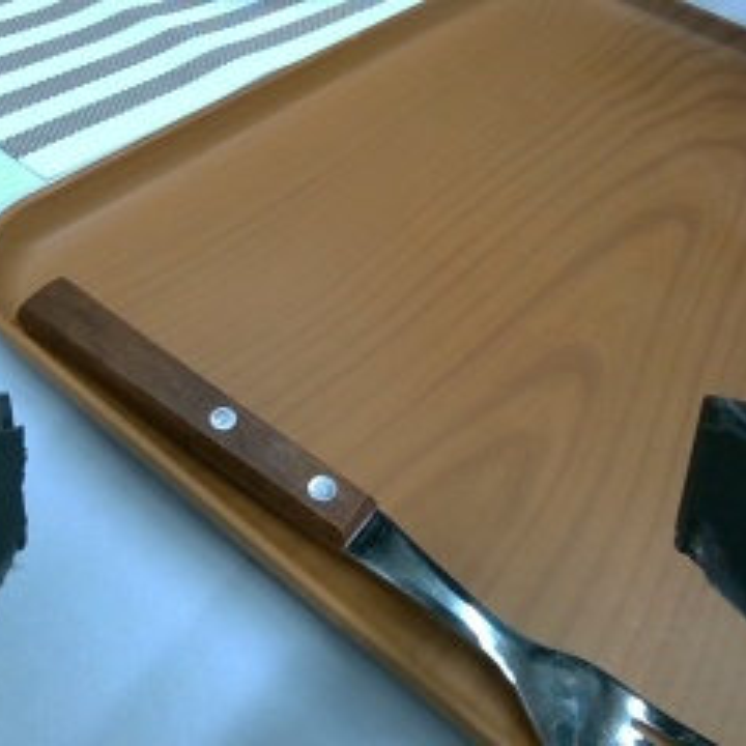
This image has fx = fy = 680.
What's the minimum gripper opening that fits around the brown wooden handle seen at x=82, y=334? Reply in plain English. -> It's about 1.5 cm across.
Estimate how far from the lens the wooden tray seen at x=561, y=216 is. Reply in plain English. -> The depth is 23.5 cm.
